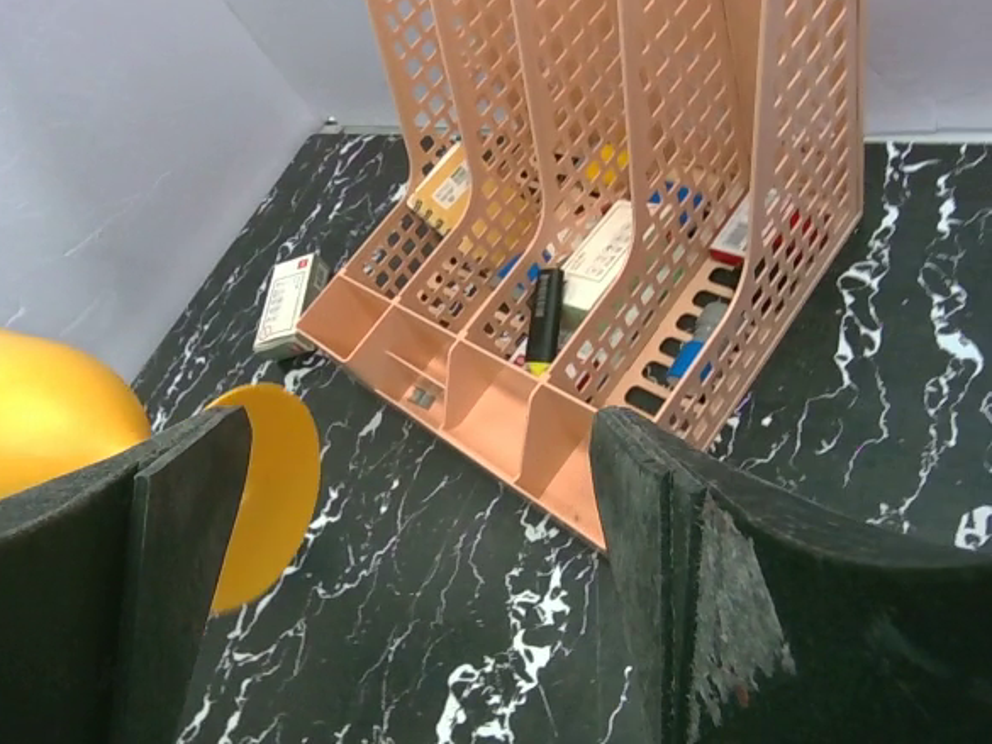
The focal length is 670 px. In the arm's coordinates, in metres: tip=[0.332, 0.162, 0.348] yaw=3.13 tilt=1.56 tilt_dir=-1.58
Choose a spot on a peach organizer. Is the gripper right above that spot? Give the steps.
Peach organizer: pixel (665, 70)
Spot straight below the gripper: (690, 691)
Offset right in the image ≈ 0.092 m, after correcting for the viewing angle (in raw pixels, the point is left of the landing spot)
Offset up in the image ≈ 0.296 m
Image right, in the arm's axes = (cos(yaw), sin(yaw)) = (cos(3.13), sin(3.13)) = (-1.000, 0.012)
Image up, in the arm's axes = (-sin(yaw), cos(yaw)) = (-0.012, -1.000)
Move = offset right × image right + offset up × image up = 0.092 × (-1.000, 0.012) + 0.296 × (-0.012, -1.000) = (-0.096, -0.295) m
Goal = tip + move = (0.332, 0.162) + (-0.096, -0.295) = (0.236, -0.133) m
Distance to move = √((-0.096)² + (-0.295)²) = 0.310 m
Lined up (within 0.02 m)? 0.310 ≥ 0.02, so no
